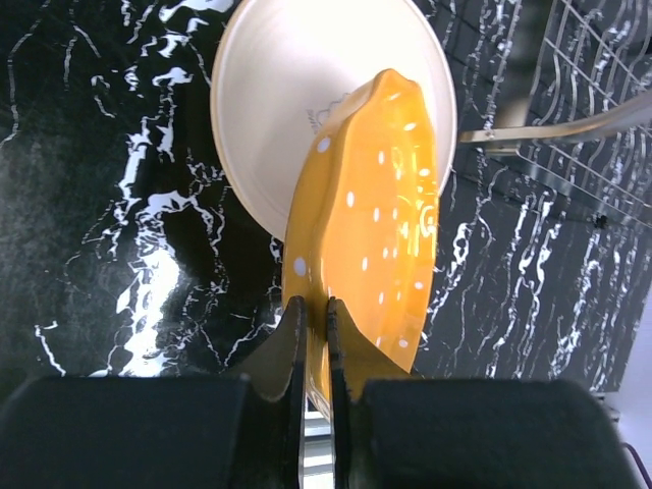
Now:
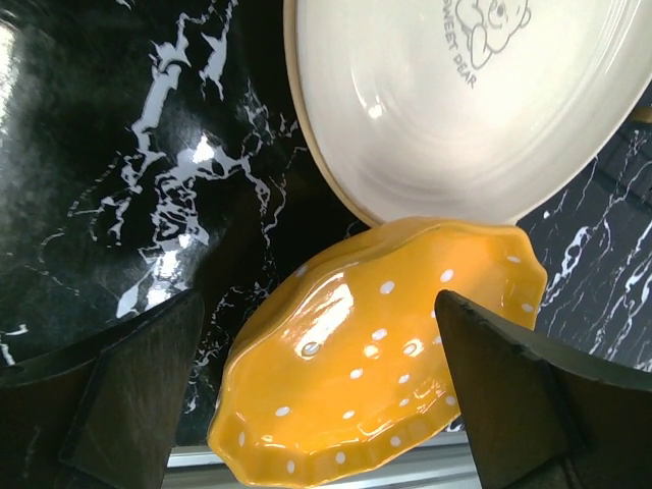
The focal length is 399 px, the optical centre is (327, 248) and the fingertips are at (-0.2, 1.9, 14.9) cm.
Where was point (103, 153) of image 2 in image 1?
[102, 201]
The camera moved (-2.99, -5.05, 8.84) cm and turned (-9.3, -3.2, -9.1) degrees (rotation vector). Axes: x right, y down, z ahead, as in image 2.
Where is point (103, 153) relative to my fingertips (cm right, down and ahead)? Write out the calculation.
Same point in image 1: (102, 201)
Lens distortion: small
With the camera's turn undone = (102, 201) rotated by (9.3, 3.2, 9.1) degrees = (138, 102)
Parallax in y = 102 - 153 = -51 px
Pixels from centre = 102 - 248 = -146 px
Depth = (focal length · move down - pixels from centre · move ahead) / parallax = (399 · (-5.05) - (-146) · 8.84) / (-51) = (-2014.95 - (-1290.64)) / (-51) = -724.31 / (-51) = 14.2 cm
Right of the camera = (x - centre x) · depth / focal length = (103 - 327) · 14.2 / 399 = -8.0 cm
Down from the camera = (y - centre y) · depth / focal length = (153 - 248) · 14.2 / 399 = -3.4 cm
Offset = (right, down, depth) - fingertips = (-8.0, -3.4, 14.2) - (-0.2, 1.9, 14.9) = (-7.8, -5.3, -0.7) cm
Between the fingers? no
